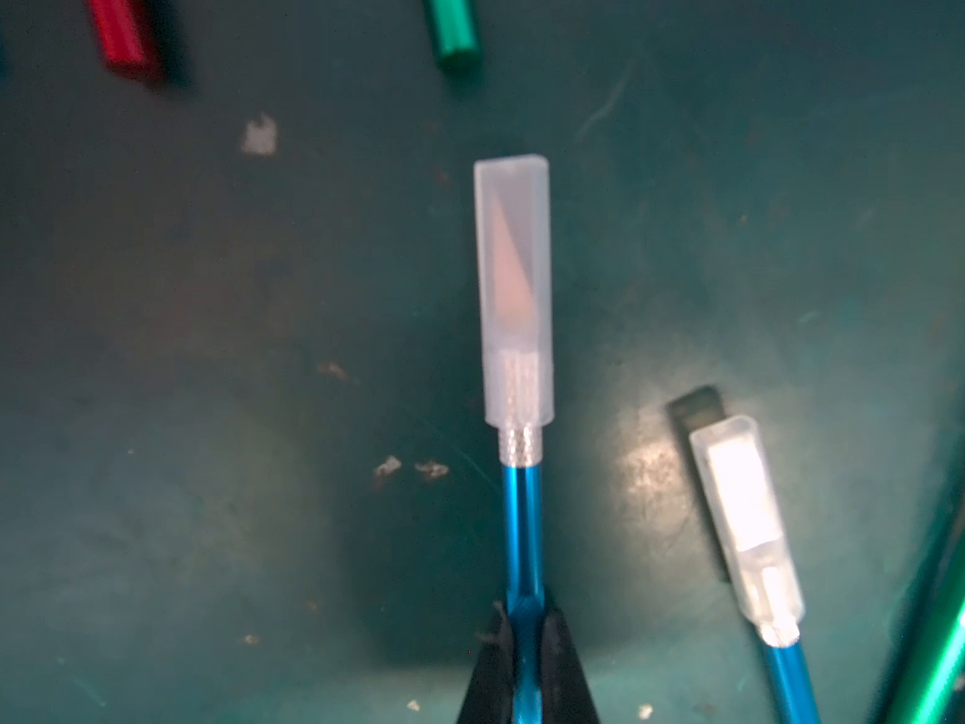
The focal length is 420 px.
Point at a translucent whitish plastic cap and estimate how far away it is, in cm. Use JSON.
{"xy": [727, 443], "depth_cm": 7.9}
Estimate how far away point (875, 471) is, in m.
0.086
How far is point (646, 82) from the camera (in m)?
0.068
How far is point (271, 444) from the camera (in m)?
0.084
